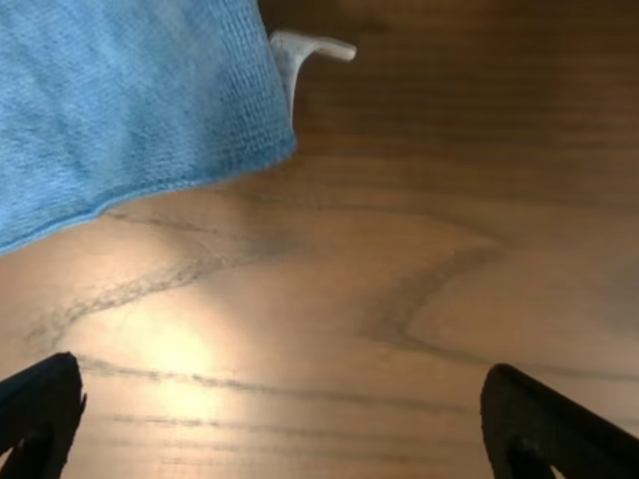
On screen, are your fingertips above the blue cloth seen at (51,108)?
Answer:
no
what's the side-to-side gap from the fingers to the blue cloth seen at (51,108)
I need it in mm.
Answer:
82 mm to the left
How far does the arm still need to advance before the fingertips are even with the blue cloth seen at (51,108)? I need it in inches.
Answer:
3.4 in
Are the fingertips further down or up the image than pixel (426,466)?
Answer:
up
